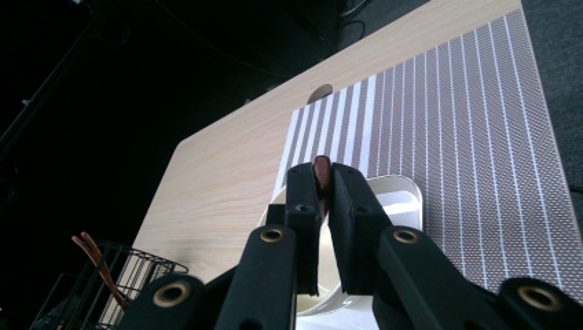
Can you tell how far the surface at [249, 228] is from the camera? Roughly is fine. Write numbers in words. four hundred twenty millimetres
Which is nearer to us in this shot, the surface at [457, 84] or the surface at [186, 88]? the surface at [457, 84]
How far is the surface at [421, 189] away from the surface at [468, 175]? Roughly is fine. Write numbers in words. thirty-nine millimetres
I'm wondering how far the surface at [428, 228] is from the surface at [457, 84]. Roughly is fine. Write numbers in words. one hundred forty-seven millimetres
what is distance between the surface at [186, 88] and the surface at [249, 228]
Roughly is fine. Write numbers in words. one thousand one hundred eighty-two millimetres
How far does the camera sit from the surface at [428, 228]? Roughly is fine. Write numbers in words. two hundred forty-four millimetres
